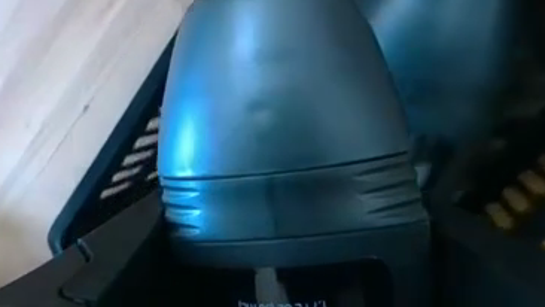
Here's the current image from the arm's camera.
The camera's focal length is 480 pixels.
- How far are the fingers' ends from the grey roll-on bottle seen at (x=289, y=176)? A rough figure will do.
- approx 0.04 meters
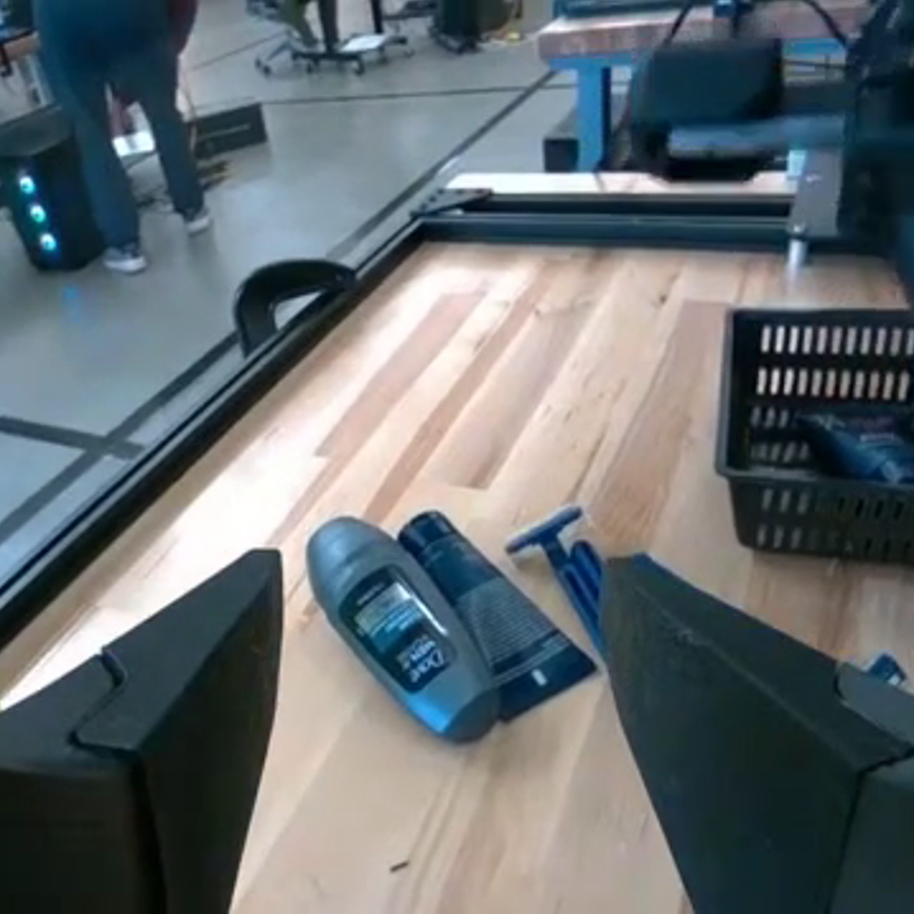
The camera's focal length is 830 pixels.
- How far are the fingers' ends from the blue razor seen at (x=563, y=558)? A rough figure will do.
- approx 0.28 meters
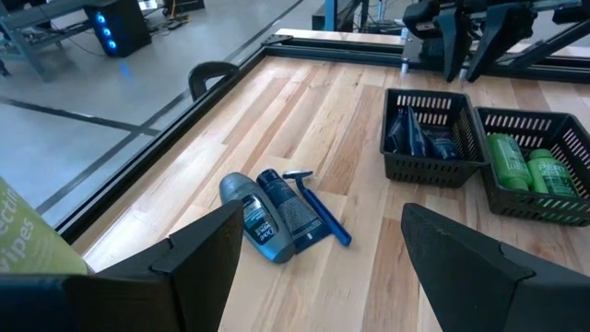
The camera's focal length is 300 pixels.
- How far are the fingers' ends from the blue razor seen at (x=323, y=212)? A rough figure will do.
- approx 0.22 meters
